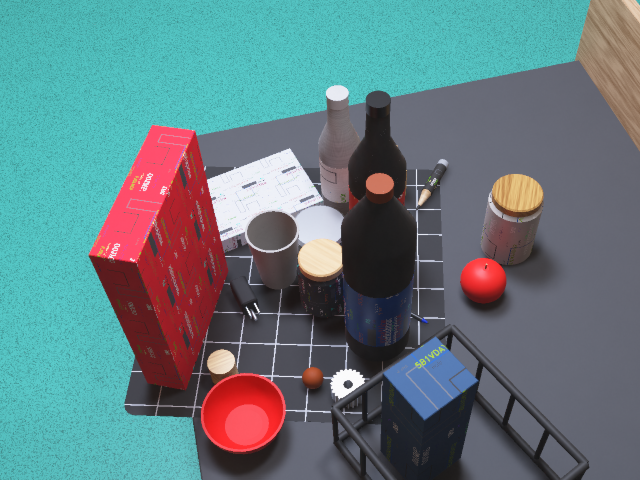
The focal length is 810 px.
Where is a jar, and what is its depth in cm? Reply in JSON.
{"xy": [512, 219], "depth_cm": 108.6}
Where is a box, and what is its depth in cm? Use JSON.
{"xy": [426, 411], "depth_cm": 81.7}
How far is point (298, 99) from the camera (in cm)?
239.9
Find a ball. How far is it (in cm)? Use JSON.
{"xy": [312, 378], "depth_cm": 104.4}
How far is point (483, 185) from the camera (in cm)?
126.5
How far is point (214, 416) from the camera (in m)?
1.028
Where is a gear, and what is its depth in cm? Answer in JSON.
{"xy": [345, 383], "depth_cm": 104.9}
